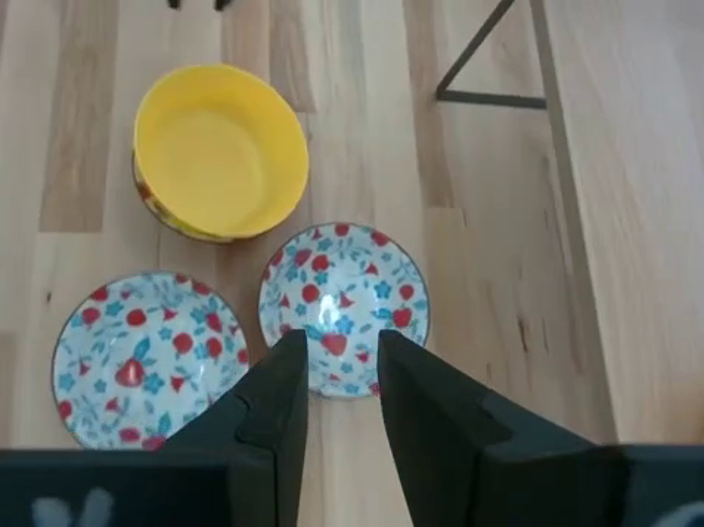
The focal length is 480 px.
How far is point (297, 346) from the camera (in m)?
0.097
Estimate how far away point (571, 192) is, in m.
0.272
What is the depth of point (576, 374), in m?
0.401
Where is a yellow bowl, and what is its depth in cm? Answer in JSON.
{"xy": [222, 148], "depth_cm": 35.8}
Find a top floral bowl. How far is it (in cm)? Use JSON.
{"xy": [152, 356], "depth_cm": 34.3}
